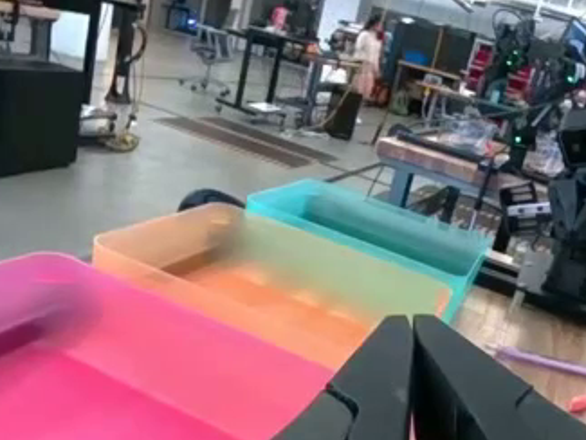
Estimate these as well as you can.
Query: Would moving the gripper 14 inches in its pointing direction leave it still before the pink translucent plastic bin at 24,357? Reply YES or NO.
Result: NO
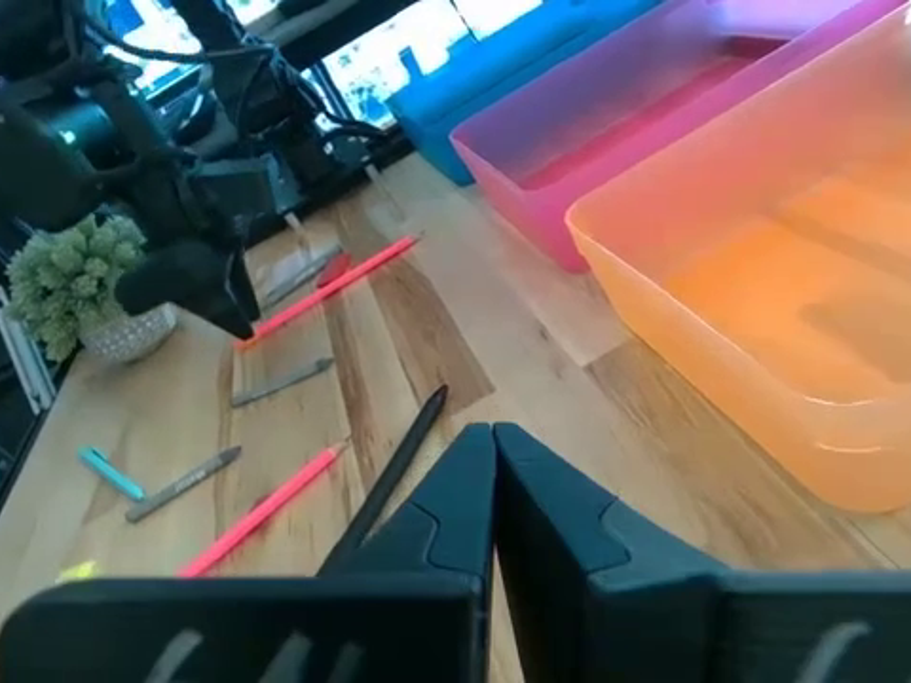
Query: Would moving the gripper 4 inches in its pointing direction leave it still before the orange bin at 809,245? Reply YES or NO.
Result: YES
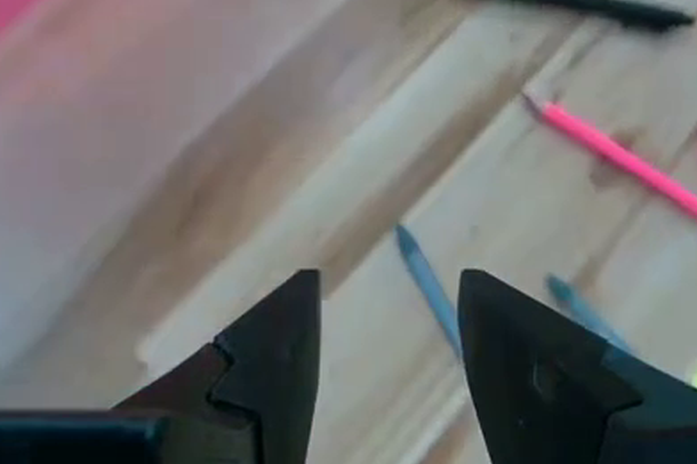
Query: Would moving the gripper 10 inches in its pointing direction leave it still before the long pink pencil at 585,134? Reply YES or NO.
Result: NO
